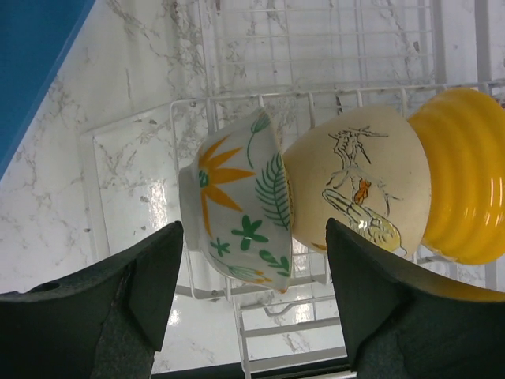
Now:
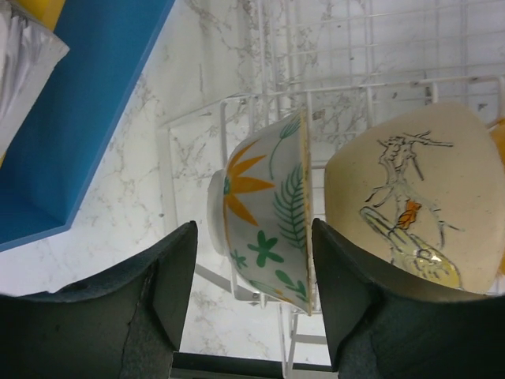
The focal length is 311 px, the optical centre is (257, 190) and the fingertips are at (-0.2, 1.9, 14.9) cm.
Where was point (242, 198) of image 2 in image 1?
[223, 187]
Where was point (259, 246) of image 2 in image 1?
[243, 230]
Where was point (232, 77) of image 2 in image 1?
[162, 84]
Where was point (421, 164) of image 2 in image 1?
[367, 151]
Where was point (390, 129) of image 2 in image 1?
[338, 125]
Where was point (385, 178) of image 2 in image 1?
[341, 164]
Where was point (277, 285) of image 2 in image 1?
[259, 266]
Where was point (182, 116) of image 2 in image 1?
[110, 122]
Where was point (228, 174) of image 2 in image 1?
[203, 167]
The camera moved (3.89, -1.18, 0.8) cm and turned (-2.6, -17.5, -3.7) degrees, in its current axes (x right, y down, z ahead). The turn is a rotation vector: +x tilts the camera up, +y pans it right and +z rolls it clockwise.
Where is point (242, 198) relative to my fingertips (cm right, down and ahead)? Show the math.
In image 1: (223, 187)
Lens distortion: small
Corrected for the turn = (223, 187) rotated by (2.6, 17.5, 3.7) degrees = (320, 174)
Shift in x = 320 - 242 = 78 px
Pixels from centre = 320 - 257 = 63 px
Depth = (focal length * move right - pixels from centre * move ahead) / shift = (311 * 3.89 - 63 * 0.8) / 78 = (1209.79 - 50.4) / 78 = 1159.39 / 78 = 14.9 cm
Right of the camera = (x - centre x) * depth / focal length = (242 - 257) * 14.9 / 311 = -0.7 cm
Down from the camera = (y - centre y) * depth / focal length = (198 - 190) * 14.9 / 311 = 0.4 cm
From the fingertips = (right, down, depth) - fingertips = (-0.7, 0.4, 14.9) - (-0.2, 1.9, 14.9) = (-0.5, -1.5, 0.0) cm
Between the fingers? maybe
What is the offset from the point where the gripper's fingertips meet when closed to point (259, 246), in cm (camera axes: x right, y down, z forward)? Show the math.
In image 1: (243, 230)
Lens distortion: small
Corrected for the turn = (243, 230) rotated by (2.6, 17.5, 3.7) degrees = (337, 219)
Shift in x = 337 - 259 = 78 px
Pixels from centre = 337 - 257 = 80 px
Depth = (focal length * move right - pixels from centre * move ahead) / shift = (311 * 3.89 - 80 * 0.8) / 78 = (1209.79 - 64) / 78 = 1145.79 / 78 = 14.7 cm
Right of the camera = (x - centre x) * depth / focal length = (259 - 257) * 14.7 / 311 = 0.1 cm
Down from the camera = (y - centre y) * depth / focal length = (246 - 190) * 14.7 / 311 = 2.6 cm
From the fingertips = (right, down, depth) - fingertips = (0.1, 2.6, 14.7) - (-0.2, 1.9, 14.9) = (0.3, 0.7, -0.2) cm
Between the fingers? yes
